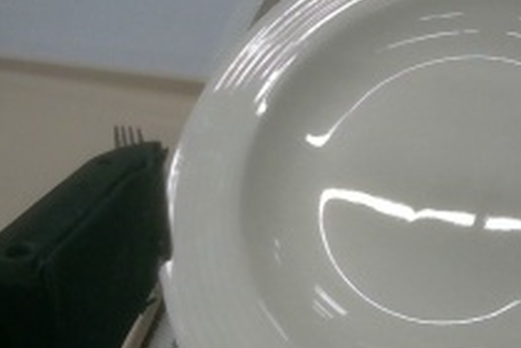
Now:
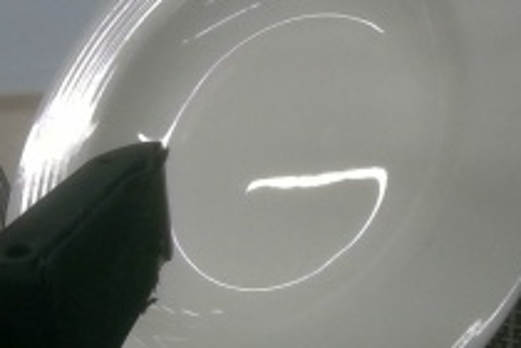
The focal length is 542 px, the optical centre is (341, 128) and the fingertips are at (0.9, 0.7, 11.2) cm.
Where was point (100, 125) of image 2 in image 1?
[263, 121]
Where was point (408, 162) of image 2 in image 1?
out of view
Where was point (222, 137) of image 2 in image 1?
[383, 156]
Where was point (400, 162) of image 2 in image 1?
out of view
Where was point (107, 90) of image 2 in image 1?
[275, 89]
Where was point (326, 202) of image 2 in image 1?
[499, 249]
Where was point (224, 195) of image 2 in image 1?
[384, 213]
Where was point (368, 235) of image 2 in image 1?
out of view
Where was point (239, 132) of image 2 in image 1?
[403, 155]
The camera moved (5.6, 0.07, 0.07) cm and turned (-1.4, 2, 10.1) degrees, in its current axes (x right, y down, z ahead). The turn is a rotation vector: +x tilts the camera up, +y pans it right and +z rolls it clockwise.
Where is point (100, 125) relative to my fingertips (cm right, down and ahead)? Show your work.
Match in image 1: (263, 121)
Lens distortion: small
With the camera's turn undone = (263, 121) rotated by (1.4, -2, -10.1) degrees = (242, 123)
Shift in x = 242 - 100 = 142 px
Pixels from centre = 242 - 341 = -99 px
Depth = (focal length * move right - pixels from centre * move ahead) / shift = (542 * 5.6 - (-99) * 0.07) / 142 = (3035.2 - (-6.93)) / 142 = 3042.13 / 142 = 21.4 cm
Right of the camera = (x - centre x) * depth / focal length = (100 - 341) * 21.4 / 542 = -9.5 cm
Down from the camera = (y - centre y) * depth / focal length = (125 - 128) * 21.4 / 542 = -0.1 cm
From the fingertips = (right, down, depth) - fingertips = (-9.5, -0.1, 21.4) - (0.9, 0.7, 11.2) = (-10.4, -0.8, 10.2) cm
Between the fingers? no
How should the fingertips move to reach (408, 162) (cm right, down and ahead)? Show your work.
Match in image 1: out of view, so can't triangulate
Depth by eye ~ 16.5 cm
Right of the camera = (x - centre x) * depth / focal length = (408 - 341) * 16.5 / 542 = 2.0 cm
Down from the camera = (y - centre y) * depth / focal length = (162 - 128) * 16.5 / 542 = 1.0 cm
From the fingertips = (right, down, depth) - fingertips = (2.0, 1.0, 16.5) - (0.9, 0.7, 11.2) = (1.1, 0.3, 5.3) cm
Between the fingers? no
